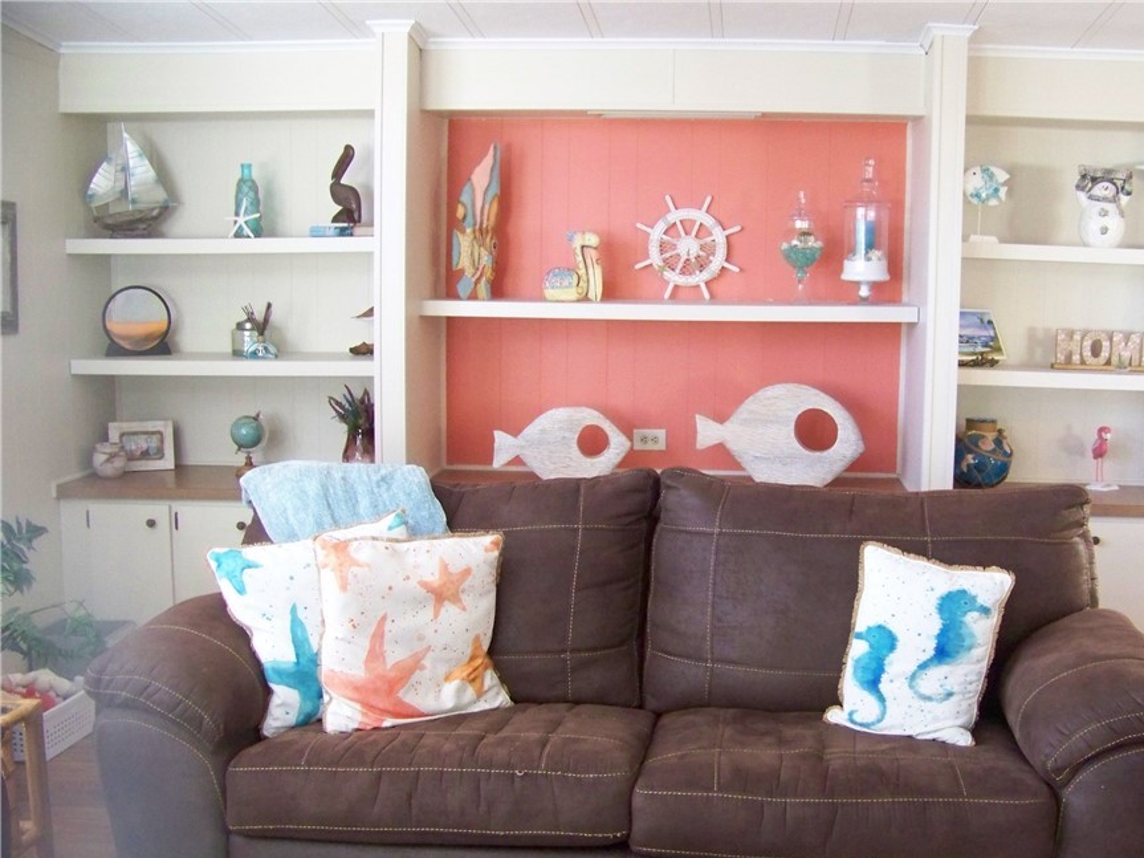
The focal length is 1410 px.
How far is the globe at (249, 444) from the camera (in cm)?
488.0
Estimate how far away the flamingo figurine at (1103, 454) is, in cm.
479.1
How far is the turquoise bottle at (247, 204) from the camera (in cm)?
473.0
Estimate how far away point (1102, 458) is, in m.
4.75
